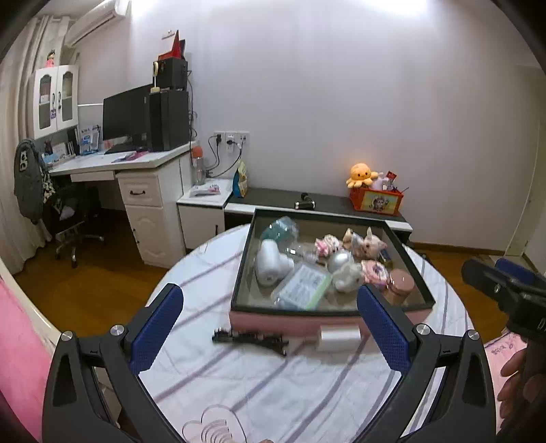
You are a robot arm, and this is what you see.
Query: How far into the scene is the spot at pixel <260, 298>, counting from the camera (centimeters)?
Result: approx. 29 centimeters
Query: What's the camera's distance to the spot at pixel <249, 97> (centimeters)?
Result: approx. 118 centimeters
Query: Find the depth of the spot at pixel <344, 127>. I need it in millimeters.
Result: approx. 1218 millimeters
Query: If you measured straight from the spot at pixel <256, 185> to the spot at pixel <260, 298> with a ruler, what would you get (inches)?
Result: approx. 50 inches
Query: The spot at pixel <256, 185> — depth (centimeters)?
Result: approx. 149 centimeters
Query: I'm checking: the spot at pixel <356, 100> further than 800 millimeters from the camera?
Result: yes
